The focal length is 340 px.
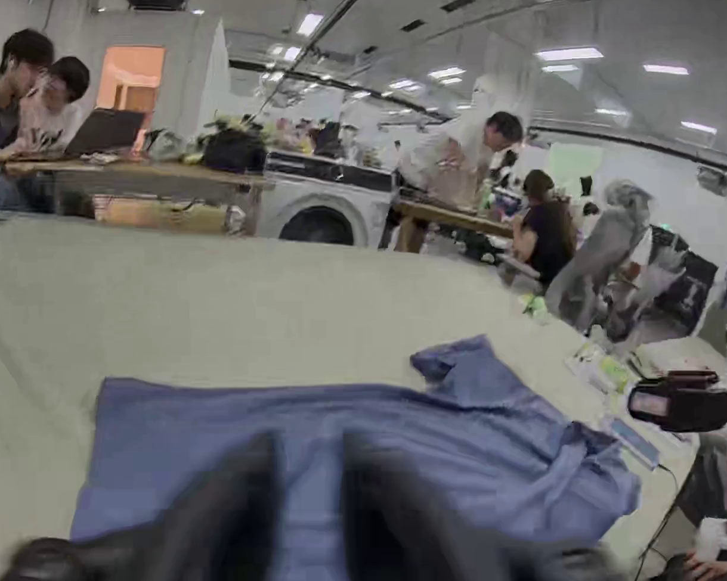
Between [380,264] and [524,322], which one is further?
[380,264]

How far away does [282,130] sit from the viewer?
152.3 centimetres

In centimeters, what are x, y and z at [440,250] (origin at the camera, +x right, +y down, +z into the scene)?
(105.3, -53.4, 455.6)

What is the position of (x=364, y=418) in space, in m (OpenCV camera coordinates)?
(0.005, 0.160, 0.408)

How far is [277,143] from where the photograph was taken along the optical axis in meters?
1.379

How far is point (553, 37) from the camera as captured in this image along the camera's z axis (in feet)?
17.729

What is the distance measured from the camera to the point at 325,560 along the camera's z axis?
22.6 cm

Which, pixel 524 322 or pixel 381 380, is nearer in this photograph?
pixel 381 380

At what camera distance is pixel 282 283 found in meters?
0.751

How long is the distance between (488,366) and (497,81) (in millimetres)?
7206

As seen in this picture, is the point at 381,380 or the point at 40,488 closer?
the point at 40,488

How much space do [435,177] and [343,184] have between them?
1.978 feet

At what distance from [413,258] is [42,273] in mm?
1174

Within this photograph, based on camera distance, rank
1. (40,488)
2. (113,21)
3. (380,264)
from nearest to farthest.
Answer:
1. (40,488)
2. (380,264)
3. (113,21)

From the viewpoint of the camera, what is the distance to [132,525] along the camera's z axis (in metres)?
0.187

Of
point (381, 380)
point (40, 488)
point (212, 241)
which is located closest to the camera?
point (40, 488)

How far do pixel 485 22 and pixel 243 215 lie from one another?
6.721 metres

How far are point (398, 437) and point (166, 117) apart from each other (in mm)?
6369

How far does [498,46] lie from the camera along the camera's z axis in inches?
214.64

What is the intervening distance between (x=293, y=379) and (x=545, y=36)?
8.508 metres

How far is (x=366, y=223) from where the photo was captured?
1.551 metres

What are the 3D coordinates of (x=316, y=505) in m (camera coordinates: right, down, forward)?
(-0.036, 0.203, 0.277)

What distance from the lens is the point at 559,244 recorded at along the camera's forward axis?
149.7 cm
